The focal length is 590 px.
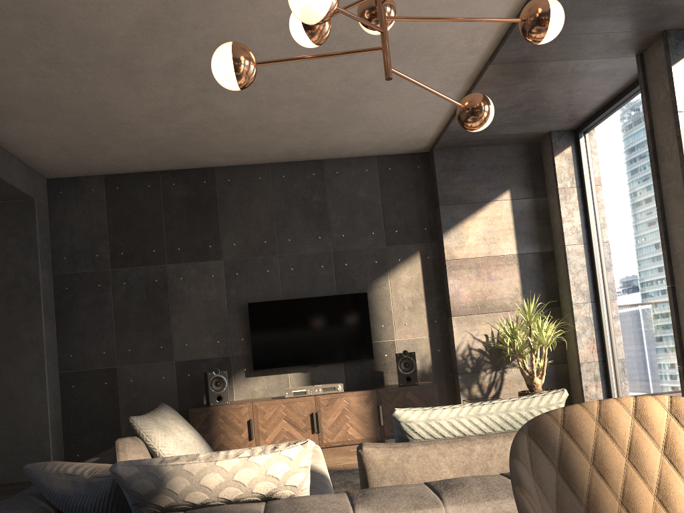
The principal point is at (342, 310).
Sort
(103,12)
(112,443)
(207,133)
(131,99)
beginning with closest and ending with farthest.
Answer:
(103,12), (131,99), (207,133), (112,443)

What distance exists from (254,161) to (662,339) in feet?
14.1

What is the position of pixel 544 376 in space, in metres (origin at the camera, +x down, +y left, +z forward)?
(0.65, -1.98, 5.78)

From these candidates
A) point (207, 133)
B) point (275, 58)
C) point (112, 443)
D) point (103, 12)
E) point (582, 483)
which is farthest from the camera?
point (112, 443)

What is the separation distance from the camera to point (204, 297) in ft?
20.4

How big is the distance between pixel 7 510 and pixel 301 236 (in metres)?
4.90

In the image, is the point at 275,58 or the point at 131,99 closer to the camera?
the point at 275,58

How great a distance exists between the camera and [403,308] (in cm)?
638

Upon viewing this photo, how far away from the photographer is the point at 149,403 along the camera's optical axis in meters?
6.09

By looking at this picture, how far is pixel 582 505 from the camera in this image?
0.89m

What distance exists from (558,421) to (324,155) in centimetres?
573

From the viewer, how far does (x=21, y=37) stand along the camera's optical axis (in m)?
3.61

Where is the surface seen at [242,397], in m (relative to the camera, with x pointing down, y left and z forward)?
(0.91, 1.04, 6.17)

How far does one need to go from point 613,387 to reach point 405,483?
16.3ft

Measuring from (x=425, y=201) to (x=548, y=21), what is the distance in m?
3.98

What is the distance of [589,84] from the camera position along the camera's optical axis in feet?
16.5

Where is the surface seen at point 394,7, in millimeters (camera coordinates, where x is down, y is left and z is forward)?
(-1445, -250, 2808)

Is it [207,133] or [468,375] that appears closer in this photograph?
[207,133]

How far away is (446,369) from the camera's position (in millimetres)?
6358

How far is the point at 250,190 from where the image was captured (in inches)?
250

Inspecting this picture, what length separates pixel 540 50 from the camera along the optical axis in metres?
4.33

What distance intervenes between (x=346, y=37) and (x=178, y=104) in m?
1.56

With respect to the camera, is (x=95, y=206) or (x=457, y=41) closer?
(x=457, y=41)
